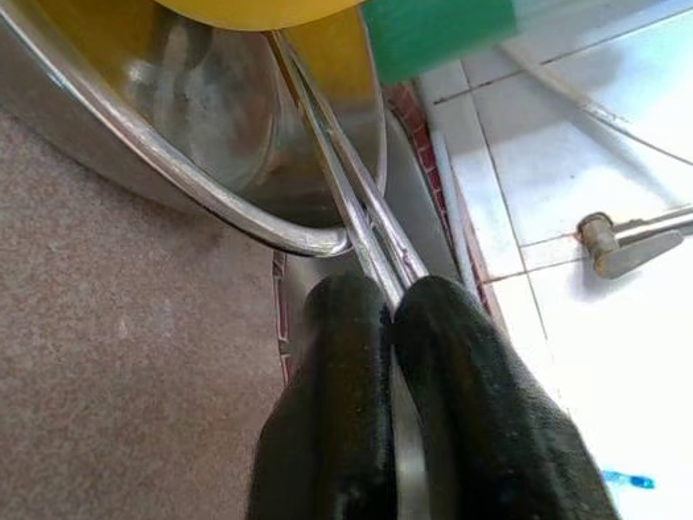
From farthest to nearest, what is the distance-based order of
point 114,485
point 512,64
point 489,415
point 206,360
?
point 512,64
point 206,360
point 114,485
point 489,415

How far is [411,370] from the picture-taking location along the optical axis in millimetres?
83

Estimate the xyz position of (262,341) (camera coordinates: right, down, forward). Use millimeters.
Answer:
(-21, 21, 134)

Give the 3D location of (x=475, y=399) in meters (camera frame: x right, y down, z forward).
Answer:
(0.016, 0.017, 0.065)

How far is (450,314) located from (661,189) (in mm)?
470

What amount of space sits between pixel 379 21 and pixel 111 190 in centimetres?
22.4

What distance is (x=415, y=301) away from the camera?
91 mm

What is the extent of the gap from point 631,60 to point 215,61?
1.325 ft

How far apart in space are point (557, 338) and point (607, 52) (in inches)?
11.14

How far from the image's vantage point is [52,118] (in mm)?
73

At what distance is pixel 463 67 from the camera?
1.485 ft

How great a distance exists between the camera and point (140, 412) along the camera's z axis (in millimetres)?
93

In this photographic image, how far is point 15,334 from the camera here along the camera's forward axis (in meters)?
0.075

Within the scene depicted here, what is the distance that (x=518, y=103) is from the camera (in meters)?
0.458

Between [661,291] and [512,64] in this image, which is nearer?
[512,64]

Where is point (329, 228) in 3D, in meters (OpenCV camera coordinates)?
(-0.004, -0.007, 0.120)

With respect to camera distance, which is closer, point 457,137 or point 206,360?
point 206,360

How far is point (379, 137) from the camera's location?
16.3cm

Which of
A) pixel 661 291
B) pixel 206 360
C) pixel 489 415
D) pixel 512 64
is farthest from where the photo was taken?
pixel 661 291

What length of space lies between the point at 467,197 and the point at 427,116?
0.393 ft

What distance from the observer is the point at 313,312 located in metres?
0.096

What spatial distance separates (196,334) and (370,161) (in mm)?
76

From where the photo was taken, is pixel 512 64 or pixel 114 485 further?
pixel 512 64
